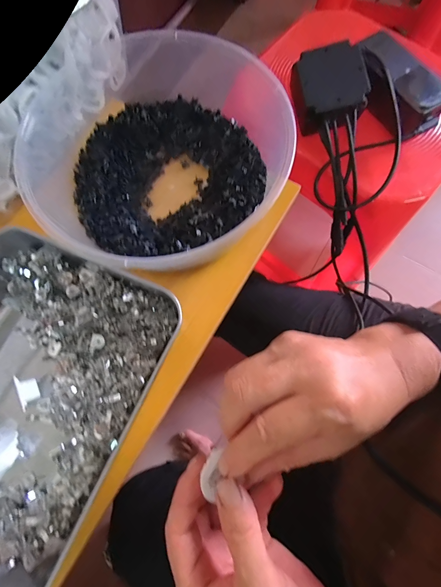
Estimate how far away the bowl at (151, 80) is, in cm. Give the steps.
Endpoints: (14, 151), (295, 151)
True size ≈ 29.0 cm
Size in the image = 295 − 14 = 281 px
Focal length ≈ 300 px
Depth = focal length × true size / size in the image = 300 × 29.0 / 281 = 31.0 cm
